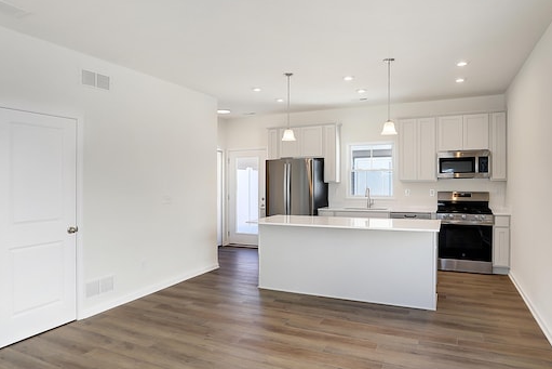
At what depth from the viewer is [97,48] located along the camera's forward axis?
12.4ft

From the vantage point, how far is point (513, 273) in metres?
5.22

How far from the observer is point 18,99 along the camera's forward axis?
334cm

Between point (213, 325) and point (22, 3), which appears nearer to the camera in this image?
point (22, 3)

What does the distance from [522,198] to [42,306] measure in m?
5.33

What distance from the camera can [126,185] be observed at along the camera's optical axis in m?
4.44

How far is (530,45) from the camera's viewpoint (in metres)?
3.80

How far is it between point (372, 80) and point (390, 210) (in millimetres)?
2211

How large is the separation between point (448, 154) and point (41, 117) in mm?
5507

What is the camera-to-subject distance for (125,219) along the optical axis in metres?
4.44

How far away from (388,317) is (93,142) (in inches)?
141

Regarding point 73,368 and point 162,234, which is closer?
point 73,368

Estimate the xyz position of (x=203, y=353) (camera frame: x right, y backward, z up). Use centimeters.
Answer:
(-59, -308, -136)

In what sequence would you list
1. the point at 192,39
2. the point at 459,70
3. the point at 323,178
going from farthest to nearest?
the point at 323,178, the point at 459,70, the point at 192,39

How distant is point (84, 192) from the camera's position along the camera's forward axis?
3942 millimetres

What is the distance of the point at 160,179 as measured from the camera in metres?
4.95

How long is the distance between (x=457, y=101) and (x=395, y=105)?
959mm

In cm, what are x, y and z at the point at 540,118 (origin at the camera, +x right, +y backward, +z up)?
(250, -364, 62)

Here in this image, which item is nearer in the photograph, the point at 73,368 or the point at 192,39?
the point at 73,368

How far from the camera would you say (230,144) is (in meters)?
8.07

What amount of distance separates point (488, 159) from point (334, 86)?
2642 mm

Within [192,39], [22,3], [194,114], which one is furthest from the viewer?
[194,114]

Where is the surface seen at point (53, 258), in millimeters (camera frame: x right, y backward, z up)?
(-2139, -3652, -706)
